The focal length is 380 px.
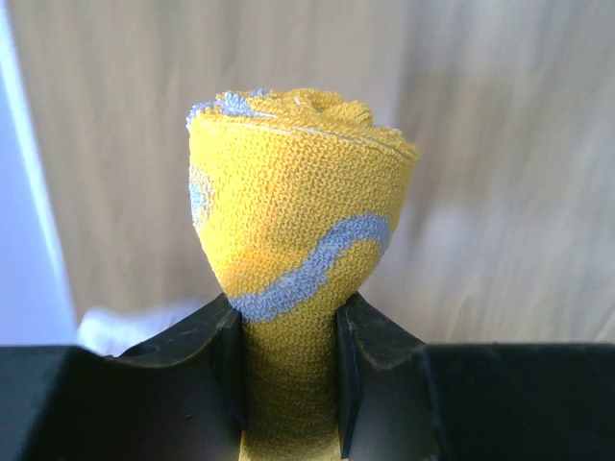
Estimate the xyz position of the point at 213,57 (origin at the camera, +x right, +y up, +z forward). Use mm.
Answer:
(-80, 149, 311)

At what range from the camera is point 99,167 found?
0.438 metres

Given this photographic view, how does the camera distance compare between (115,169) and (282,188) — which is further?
(115,169)

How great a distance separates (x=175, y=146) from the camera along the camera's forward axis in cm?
36.8

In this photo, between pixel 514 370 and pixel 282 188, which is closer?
pixel 514 370

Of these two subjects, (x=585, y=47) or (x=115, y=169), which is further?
(x=115, y=169)

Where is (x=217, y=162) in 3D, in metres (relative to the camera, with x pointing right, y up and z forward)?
(-0.023, 0.018, 0.095)

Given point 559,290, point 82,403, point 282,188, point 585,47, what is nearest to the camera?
point 82,403

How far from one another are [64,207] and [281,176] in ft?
1.747

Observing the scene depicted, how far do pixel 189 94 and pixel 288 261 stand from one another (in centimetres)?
29.4

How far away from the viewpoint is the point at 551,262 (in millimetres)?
242

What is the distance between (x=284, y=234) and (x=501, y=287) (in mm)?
223

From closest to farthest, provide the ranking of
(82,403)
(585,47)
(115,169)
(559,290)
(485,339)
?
1. (82,403)
2. (585,47)
3. (559,290)
4. (485,339)
5. (115,169)

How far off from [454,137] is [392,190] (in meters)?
0.171

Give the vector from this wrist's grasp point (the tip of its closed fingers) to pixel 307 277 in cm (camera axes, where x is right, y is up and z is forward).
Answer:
(0.5, 0.6, -5.2)

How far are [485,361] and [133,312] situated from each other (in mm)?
554

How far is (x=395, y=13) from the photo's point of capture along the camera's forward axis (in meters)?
0.236

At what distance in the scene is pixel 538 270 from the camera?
24.8 cm

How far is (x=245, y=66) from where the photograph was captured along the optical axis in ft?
0.984

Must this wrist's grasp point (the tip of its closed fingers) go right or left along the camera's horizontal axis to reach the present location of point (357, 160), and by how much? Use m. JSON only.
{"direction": "right", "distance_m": 0.017}

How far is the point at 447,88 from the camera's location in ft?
0.776

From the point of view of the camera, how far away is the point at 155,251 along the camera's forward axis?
0.442m

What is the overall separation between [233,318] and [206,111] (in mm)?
54

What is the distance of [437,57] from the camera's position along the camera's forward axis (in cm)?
23.3

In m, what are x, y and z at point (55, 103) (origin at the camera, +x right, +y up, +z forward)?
(-0.300, 0.156, 0.438)

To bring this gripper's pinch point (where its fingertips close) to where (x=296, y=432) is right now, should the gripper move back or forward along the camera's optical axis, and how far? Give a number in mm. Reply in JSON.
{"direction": "back", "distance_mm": 45}

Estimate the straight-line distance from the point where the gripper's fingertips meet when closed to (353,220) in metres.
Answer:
0.060
